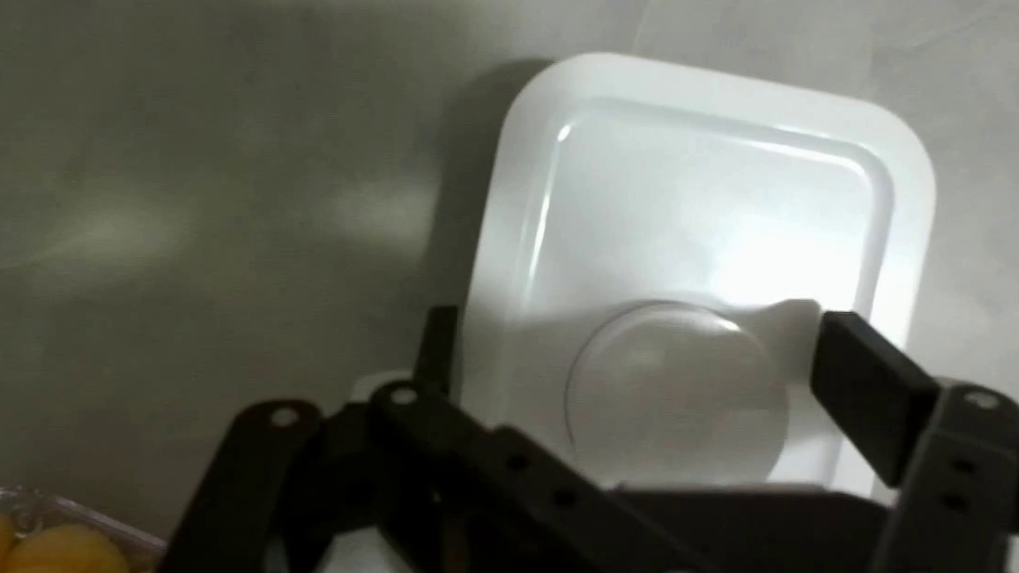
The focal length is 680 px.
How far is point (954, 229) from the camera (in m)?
0.200
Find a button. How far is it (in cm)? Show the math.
Pixel: (678, 394)
Endpoints: (564, 396), (786, 396)
Apparent size = 786 - 564 = 222 px
True size ≈ 5.4 cm
Depth = focal length × true size / apparent size = 680 × 5.4 / 222 = 16.5 cm
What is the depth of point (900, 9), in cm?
19.3
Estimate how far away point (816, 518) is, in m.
0.090
